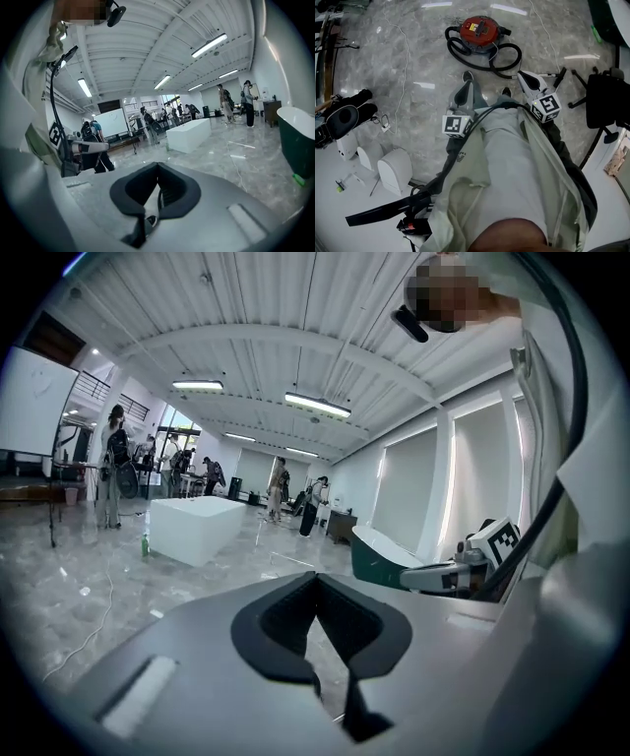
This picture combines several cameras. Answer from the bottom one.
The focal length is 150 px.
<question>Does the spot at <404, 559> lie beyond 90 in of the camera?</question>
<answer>no</answer>
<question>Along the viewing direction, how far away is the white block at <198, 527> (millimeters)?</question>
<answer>Somewhere near 1237 mm.</answer>
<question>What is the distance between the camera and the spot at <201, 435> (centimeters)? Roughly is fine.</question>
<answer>Around 409 cm.</answer>
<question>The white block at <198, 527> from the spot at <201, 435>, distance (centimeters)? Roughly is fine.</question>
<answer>Close to 458 cm.</answer>
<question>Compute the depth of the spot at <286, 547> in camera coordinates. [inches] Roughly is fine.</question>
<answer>Approximately 100 in.</answer>
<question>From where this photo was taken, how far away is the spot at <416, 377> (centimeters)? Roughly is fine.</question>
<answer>Depth: 143 cm.</answer>
